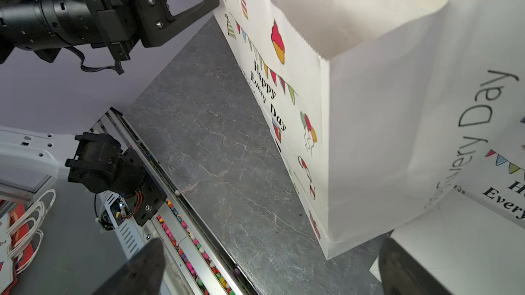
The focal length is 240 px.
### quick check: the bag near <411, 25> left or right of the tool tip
Right.

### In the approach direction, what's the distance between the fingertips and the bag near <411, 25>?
About 1.1 in.

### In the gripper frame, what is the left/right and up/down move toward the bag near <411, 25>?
Right by 1.9 in, then up by 3.0 in.

